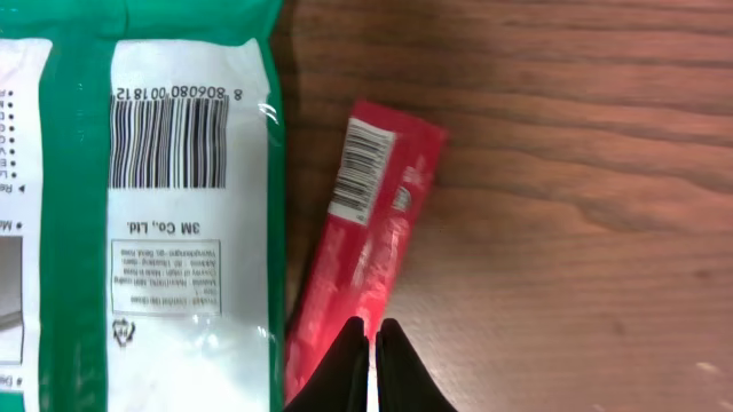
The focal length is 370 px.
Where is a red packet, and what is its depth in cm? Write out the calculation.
Position in the image: (393, 144)
Endpoints: (318, 248), (396, 273)
Apparent size = sqrt((396 - 318)^2 + (273 - 248)^2) = 82 px
Physical size ≈ 2.8 cm
Distance = focal length * physical size / apparent size = 370 * 2.8 / 82 = 12.6 cm
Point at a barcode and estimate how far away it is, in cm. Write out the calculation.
Position in the image: (168, 131)
Endpoints: (111, 143), (226, 143)
Apparent size = 226 - 111 = 115 px
Physical size ≈ 3.5 cm
Distance = focal length * physical size / apparent size = 370 * 3.5 / 115 = 11.3 cm
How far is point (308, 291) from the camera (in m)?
0.12
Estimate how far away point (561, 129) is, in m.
0.14
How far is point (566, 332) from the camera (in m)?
0.14
